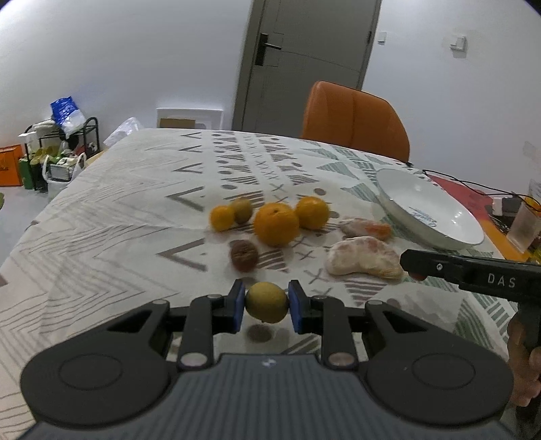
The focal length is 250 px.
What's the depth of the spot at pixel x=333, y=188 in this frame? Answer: 354 millimeters.
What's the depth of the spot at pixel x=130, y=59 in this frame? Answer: 1200 millimeters.
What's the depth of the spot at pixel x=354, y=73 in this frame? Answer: 1507 millimeters.
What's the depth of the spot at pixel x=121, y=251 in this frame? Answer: 192 millimeters.
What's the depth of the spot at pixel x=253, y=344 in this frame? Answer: 153 millimeters.
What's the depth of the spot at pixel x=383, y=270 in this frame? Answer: 225 millimeters.
